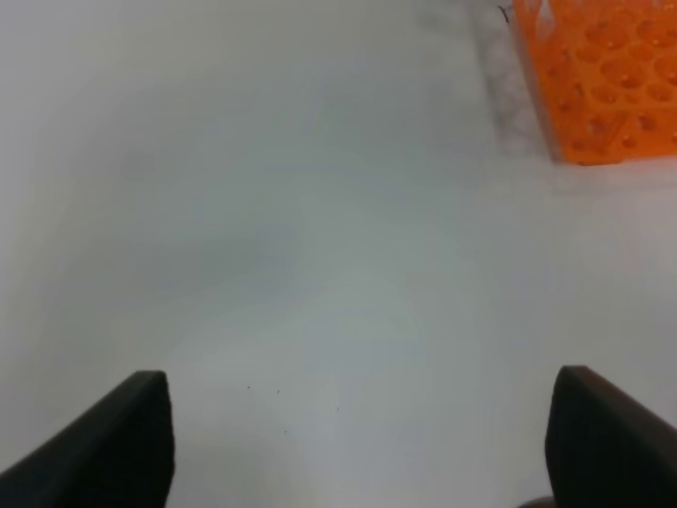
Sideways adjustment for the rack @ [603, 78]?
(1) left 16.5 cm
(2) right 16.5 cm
2
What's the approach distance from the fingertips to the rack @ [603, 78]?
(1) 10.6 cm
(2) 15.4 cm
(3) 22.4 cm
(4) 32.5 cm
4
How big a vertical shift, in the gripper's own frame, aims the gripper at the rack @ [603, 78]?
Up 1.9 cm.
